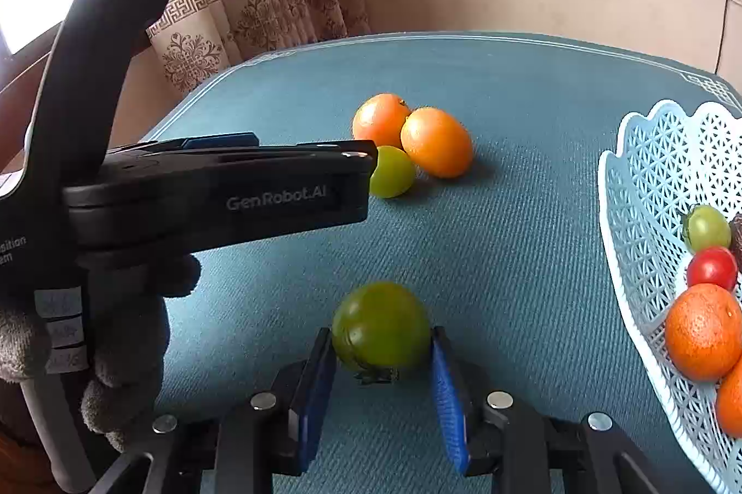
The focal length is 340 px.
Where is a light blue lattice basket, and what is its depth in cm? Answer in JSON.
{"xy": [645, 258], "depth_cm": 11.6}
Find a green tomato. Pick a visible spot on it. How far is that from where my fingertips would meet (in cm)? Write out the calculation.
Where the fingertips would meet: at (384, 343), depth ≈ 12.9 cm
Green tomato: at (392, 177), depth ≈ 17.7 cm
Ahead = object depth − fingertip depth = 17.7 − 12.9 = 4.8 cm
Right of the fingertips ≈ 0.5 cm
Down from the fingertips ≈ -7.6 cm
Straight-line distance = √(ahead² + right² + down²) = √(4.8² + 0.5² + (-7.6)²) = 9.0 cm
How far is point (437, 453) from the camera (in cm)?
10.6
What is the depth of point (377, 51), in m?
0.368
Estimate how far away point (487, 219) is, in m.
0.168
